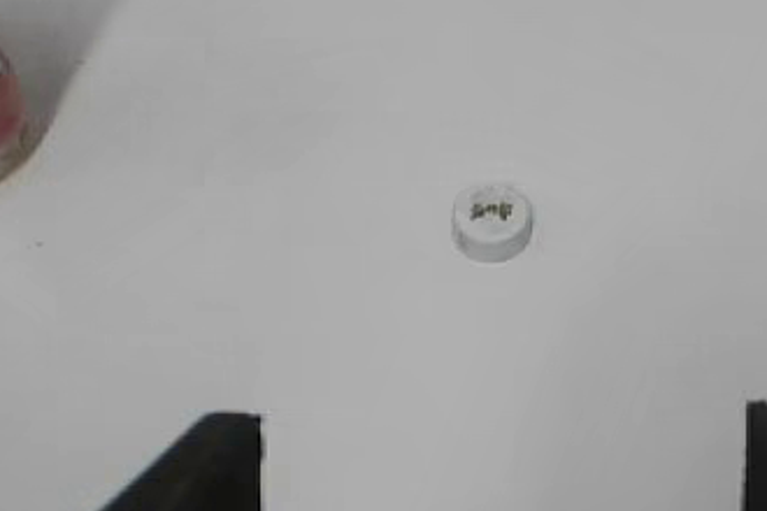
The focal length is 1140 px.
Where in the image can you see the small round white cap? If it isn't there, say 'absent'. (496, 226)
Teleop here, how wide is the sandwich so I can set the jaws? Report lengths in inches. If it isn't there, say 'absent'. absent
